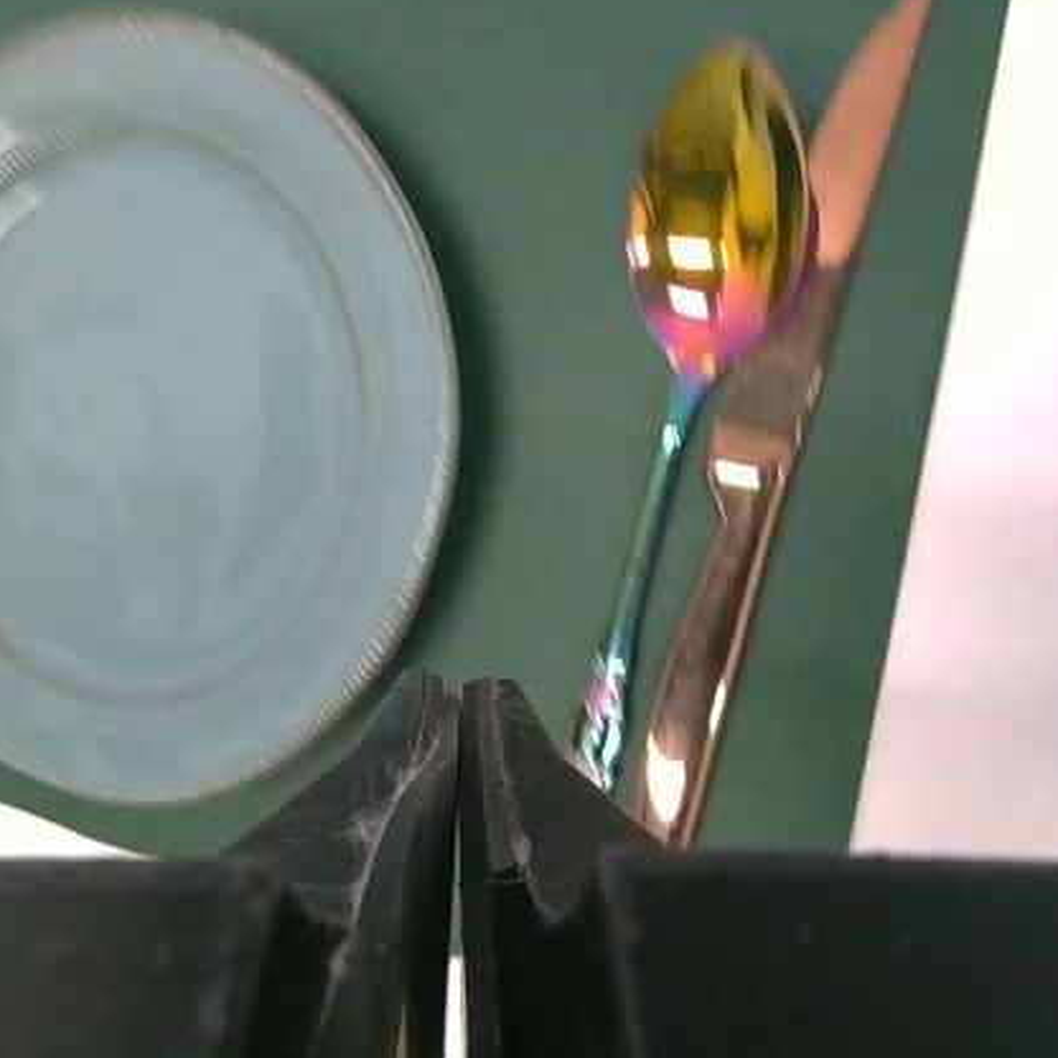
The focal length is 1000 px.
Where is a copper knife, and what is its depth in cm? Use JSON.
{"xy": [769, 398], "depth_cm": 23.3}
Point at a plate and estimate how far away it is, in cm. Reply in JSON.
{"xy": [141, 398], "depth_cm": 29.0}
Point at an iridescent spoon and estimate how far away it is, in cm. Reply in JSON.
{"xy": [723, 219], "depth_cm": 21.3}
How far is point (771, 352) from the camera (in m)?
0.233
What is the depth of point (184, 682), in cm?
28.9
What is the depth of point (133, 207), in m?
0.283
